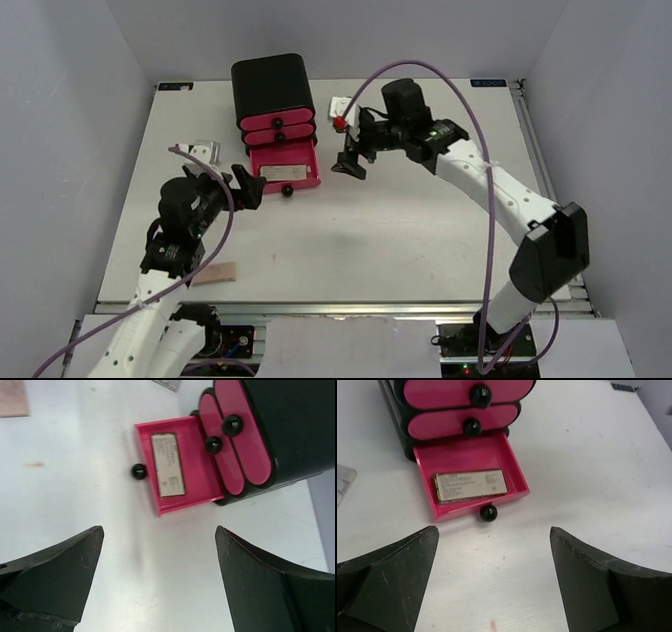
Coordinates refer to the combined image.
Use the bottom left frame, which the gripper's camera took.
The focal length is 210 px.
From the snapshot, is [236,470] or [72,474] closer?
[236,470]

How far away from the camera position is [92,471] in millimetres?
376

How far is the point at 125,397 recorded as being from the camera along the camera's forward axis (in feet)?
1.39

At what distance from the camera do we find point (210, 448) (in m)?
0.34

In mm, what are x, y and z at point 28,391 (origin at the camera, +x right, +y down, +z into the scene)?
(-257, -216, 373)

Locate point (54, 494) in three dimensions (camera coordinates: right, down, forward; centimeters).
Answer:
(-19.6, -2.5, 35.1)

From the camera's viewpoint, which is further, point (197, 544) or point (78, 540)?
point (197, 544)

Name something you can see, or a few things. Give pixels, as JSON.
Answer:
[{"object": "small grey palette", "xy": [167, 384]}]

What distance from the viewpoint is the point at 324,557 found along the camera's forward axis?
471 mm

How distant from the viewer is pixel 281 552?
0.44 meters

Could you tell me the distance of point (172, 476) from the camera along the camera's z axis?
388 millimetres

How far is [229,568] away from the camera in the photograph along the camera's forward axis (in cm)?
11.9

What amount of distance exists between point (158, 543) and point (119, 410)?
0.908 feet

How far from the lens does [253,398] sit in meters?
0.26

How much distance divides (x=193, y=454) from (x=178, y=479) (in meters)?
0.07

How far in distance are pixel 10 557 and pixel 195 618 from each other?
0.33 meters

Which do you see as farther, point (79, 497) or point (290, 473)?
point (79, 497)

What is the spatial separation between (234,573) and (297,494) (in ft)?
1.54
